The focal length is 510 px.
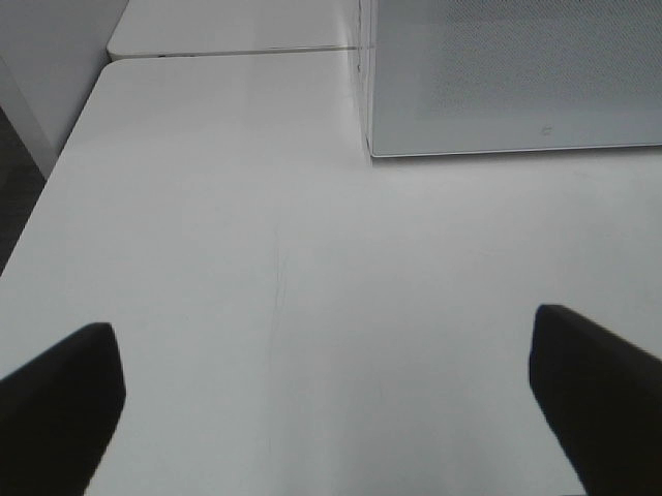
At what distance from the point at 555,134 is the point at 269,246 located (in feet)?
1.009

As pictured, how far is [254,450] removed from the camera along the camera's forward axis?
0.351 metres

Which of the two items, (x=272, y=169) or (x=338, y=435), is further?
(x=272, y=169)

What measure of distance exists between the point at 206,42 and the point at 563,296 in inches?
22.53

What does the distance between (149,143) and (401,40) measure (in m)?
0.314

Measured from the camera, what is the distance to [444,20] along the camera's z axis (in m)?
0.420

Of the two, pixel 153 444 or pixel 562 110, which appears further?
pixel 562 110

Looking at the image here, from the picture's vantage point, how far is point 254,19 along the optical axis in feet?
2.520

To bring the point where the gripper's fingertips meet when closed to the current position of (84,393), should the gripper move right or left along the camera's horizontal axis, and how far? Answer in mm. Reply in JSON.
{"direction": "left", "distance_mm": 49}

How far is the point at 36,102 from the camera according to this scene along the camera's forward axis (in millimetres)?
547

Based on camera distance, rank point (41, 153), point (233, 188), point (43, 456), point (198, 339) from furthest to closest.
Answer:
point (41, 153), point (233, 188), point (198, 339), point (43, 456)

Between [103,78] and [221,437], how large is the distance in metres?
0.520

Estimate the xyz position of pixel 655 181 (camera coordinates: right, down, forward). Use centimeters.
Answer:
(31.9, -4.3, 50.4)

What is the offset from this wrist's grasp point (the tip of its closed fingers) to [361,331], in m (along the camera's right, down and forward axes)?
(0.026, 0.053, 0.288)

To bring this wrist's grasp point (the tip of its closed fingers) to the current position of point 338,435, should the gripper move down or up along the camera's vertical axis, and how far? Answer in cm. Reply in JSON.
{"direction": "down", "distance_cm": 11.4}

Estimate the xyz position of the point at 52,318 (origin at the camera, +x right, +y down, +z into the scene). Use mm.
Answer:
(-231, 78, 431)

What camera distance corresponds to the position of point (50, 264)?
18.53 inches

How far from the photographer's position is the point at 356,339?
0.404 metres

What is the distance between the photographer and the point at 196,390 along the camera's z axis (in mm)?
382

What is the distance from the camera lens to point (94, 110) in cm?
63.2

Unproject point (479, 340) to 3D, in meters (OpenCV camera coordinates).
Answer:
(0.117, 0.090, 0.399)

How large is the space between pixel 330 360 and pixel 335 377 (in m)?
0.015

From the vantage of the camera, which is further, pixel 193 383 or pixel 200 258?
pixel 200 258

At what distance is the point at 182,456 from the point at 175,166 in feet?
1.006

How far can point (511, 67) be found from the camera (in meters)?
0.457

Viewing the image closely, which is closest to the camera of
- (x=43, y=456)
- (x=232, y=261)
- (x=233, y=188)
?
(x=43, y=456)

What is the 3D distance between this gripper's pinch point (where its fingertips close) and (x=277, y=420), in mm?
268
